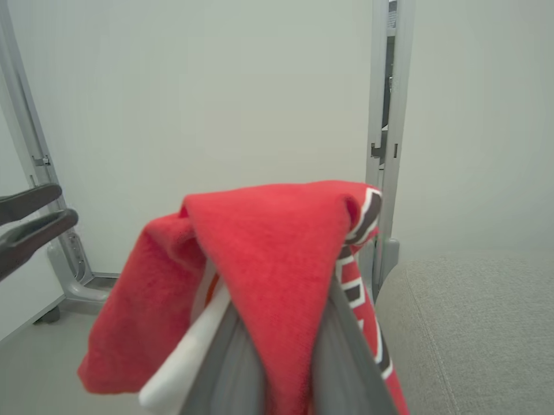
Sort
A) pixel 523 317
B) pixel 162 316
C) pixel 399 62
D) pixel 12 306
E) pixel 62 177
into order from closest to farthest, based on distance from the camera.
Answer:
1. pixel 162 316
2. pixel 523 317
3. pixel 399 62
4. pixel 12 306
5. pixel 62 177

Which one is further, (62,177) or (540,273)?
(62,177)

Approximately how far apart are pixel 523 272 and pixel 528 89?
46.2 cm

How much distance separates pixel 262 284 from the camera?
68mm

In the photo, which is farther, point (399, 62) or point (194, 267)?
point (399, 62)

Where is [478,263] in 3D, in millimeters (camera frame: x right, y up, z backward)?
(324, -90, -449)

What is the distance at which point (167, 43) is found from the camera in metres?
0.701

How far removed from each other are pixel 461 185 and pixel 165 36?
0.833 meters

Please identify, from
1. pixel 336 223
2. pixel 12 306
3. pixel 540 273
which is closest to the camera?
pixel 336 223

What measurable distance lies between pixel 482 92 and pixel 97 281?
131.3 centimetres

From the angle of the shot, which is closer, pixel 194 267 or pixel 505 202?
pixel 194 267

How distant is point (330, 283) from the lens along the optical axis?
0.075 metres

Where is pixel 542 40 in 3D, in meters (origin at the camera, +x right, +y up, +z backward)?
(0.570, 0.359, -0.575)

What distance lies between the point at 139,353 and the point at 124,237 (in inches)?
37.12

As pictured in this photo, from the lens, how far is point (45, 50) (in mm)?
751

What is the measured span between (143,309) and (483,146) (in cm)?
80.9

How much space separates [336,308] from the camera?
0.226 ft

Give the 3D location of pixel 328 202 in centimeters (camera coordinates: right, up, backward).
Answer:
(1.6, 0.1, -8.8)

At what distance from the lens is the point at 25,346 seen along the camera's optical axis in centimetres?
81.2

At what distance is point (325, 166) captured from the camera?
29.64 inches

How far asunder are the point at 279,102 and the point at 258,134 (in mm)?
97

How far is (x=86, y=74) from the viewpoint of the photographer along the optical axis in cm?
76.0

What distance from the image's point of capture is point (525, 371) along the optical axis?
0.270 m
